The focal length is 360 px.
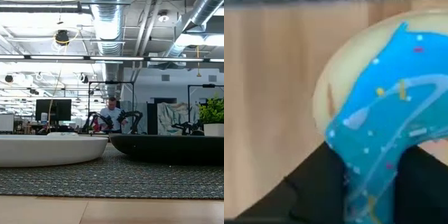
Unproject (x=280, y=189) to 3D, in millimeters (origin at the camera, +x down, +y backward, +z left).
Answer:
(15, -72, 11)

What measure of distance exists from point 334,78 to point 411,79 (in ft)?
0.064

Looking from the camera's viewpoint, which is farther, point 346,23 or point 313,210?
point 346,23

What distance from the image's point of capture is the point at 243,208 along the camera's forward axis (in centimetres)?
17.9

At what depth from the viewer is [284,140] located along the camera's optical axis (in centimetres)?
16.3

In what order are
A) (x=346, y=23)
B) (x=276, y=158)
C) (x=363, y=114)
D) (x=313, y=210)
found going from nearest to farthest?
(x=313, y=210), (x=363, y=114), (x=346, y=23), (x=276, y=158)

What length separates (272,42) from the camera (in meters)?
0.145

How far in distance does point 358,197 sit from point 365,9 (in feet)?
0.258

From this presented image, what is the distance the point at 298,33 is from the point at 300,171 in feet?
0.254

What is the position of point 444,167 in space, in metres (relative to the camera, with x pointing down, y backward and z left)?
(0.012, -0.082, -0.024)

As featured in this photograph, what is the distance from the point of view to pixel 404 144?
8.6cm

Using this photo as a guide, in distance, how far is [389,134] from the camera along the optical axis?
85 mm

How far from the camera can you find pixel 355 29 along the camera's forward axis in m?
0.142

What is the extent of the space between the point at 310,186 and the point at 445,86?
0.125ft

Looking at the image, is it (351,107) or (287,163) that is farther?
(287,163)

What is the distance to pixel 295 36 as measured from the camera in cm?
14.4

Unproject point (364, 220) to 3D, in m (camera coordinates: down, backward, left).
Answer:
(0.027, -0.091, -0.007)

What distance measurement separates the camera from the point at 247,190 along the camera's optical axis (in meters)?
0.175

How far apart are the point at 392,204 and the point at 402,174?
11 millimetres

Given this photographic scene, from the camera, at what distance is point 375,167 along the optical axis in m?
0.086

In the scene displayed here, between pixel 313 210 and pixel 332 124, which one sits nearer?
pixel 313 210

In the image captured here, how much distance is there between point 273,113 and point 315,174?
0.083 meters

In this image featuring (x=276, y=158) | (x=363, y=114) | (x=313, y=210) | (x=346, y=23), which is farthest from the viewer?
(x=276, y=158)
